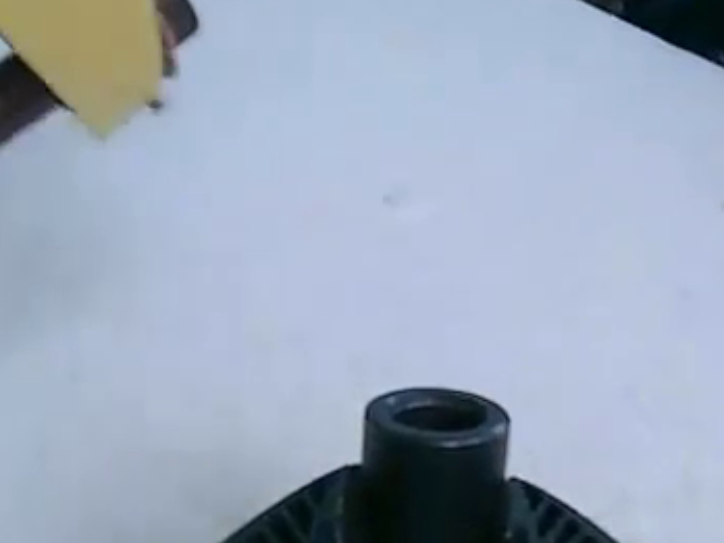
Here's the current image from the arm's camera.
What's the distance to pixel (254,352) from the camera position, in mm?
295 millimeters
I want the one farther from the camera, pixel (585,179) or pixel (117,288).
pixel (585,179)
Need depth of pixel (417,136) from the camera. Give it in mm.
395 millimeters
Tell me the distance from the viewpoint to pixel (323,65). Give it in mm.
427 millimeters
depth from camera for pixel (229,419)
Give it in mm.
275 millimeters
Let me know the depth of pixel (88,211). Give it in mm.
335 millimeters
